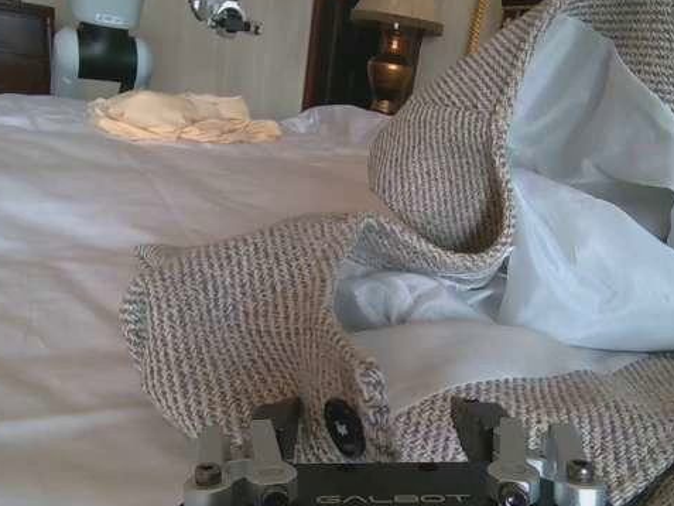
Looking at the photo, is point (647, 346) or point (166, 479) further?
point (647, 346)

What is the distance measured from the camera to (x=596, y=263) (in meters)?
0.343

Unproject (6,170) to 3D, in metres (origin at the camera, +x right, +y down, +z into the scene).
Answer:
(-0.354, -0.088, 0.605)

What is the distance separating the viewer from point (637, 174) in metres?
0.365

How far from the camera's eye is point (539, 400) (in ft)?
0.862

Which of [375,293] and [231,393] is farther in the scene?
[375,293]

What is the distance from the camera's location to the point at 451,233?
36.7cm

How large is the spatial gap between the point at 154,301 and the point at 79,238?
0.857ft

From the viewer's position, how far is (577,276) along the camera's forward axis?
342 millimetres

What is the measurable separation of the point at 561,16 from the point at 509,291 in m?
0.174

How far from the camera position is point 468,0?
99.82 inches

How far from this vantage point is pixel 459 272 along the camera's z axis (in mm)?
335

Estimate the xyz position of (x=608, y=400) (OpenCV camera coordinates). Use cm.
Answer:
(13.4, 7.3, 26.8)

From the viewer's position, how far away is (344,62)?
3761mm

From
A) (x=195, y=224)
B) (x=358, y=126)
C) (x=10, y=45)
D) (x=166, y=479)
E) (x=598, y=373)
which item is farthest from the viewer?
(x=10, y=45)

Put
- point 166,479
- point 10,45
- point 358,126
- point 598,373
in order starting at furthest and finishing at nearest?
point 10,45
point 358,126
point 598,373
point 166,479

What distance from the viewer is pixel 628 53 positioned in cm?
35.6

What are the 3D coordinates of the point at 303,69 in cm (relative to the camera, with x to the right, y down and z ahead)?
(-22.6, -122.7, 383.0)

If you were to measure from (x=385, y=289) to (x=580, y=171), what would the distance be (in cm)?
17.1

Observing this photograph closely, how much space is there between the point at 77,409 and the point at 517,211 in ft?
0.877

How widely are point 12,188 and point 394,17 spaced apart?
2.220 metres

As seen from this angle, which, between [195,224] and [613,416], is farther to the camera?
[195,224]

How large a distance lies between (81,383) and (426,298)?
19.6cm
